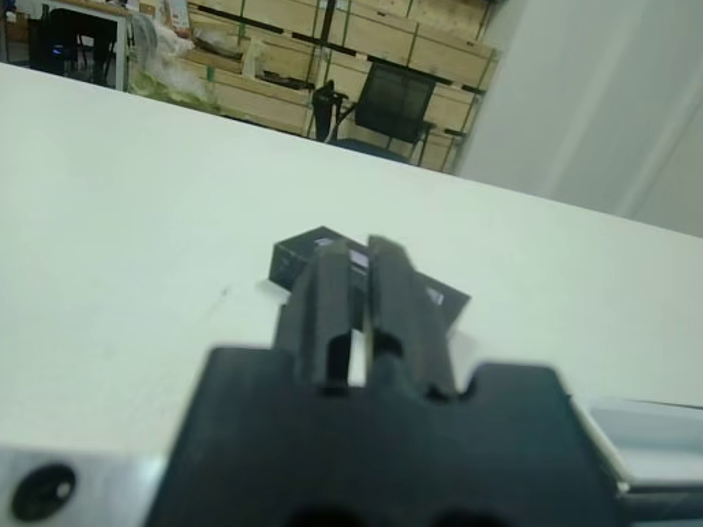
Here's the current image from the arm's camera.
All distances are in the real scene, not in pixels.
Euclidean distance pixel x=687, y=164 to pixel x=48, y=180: 9.9 feet
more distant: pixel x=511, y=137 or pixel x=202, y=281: Pixel x=511, y=137
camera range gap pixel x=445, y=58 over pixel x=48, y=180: 7.2 feet
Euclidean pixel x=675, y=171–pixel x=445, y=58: 5.0 feet
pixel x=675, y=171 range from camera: 7.8 feet
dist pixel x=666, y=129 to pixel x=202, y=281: 10.0 feet
